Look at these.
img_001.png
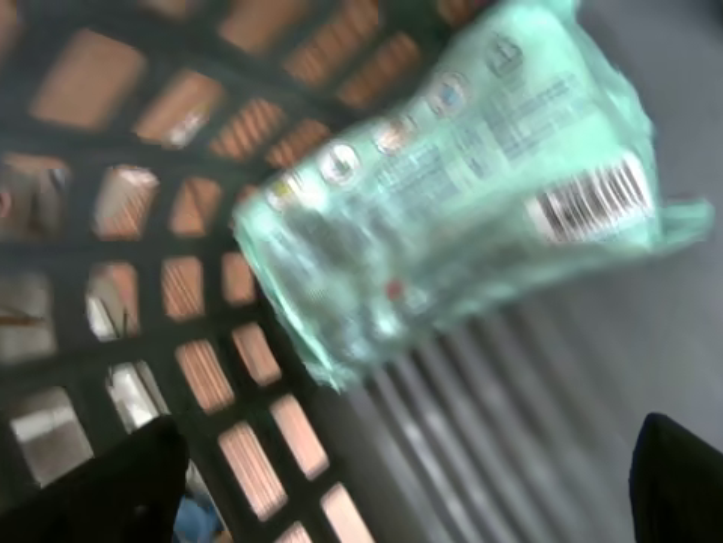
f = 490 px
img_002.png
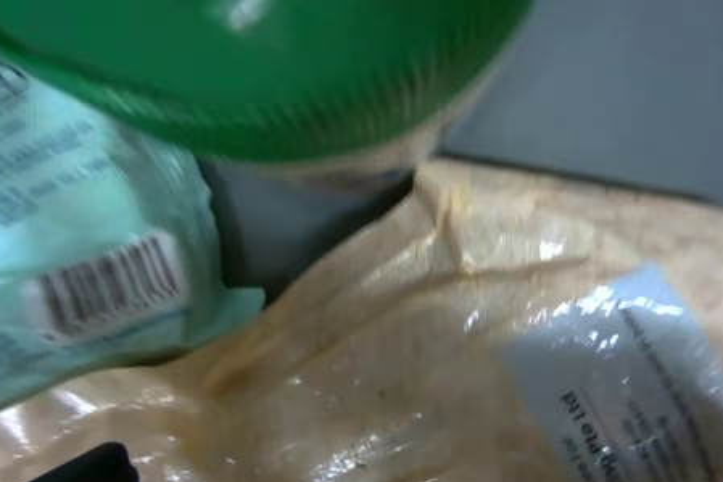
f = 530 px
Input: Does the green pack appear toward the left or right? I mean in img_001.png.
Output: right
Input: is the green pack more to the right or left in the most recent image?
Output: left
